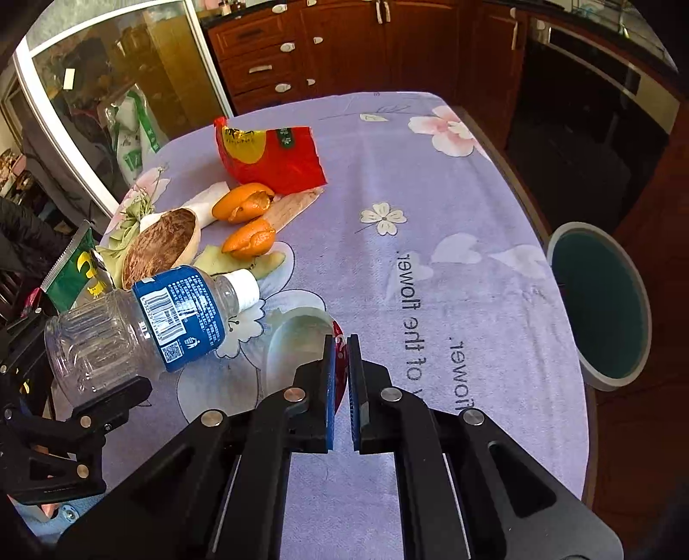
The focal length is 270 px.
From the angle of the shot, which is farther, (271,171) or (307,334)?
(271,171)

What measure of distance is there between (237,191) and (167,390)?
194mm

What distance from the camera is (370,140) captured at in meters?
0.308

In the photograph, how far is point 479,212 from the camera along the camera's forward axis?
22.6 cm

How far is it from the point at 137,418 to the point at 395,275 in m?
0.263

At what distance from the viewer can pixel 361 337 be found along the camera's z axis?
18.1cm

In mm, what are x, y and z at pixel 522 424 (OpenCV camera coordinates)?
(125, 102, 129)

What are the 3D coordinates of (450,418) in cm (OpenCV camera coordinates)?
(3.5, 4.6, 7.2)

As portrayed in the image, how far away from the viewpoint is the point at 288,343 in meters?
0.138

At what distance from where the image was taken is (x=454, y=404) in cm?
14.7

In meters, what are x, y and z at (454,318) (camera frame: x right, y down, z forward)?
(0.083, 0.030, 0.178)

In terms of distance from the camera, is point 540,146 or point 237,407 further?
point 540,146

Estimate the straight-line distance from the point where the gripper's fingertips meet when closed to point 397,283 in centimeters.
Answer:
8.7

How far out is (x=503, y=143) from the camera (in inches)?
33.36

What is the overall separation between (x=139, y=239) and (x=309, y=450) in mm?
287

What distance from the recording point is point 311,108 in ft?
1.272

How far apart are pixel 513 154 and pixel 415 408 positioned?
1120 mm

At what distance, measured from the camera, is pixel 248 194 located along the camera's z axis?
0.232 m

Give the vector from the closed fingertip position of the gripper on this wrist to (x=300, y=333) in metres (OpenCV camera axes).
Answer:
(-0.023, -0.007, 0.008)

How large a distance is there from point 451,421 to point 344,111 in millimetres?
429

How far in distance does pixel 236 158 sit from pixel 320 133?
0.146 meters

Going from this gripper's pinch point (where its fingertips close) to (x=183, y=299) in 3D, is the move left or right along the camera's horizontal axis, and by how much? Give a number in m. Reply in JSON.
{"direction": "left", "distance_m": 0.090}

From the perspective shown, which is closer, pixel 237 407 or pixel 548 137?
pixel 237 407

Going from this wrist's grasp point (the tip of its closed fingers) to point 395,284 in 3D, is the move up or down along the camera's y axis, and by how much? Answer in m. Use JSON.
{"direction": "up", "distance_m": 0.030}

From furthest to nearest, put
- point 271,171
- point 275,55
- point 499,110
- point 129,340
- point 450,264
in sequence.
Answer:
point 275,55
point 499,110
point 271,171
point 450,264
point 129,340

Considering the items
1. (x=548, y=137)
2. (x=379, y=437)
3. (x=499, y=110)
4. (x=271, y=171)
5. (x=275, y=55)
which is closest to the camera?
(x=379, y=437)

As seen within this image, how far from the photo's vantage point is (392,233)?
0.224 metres
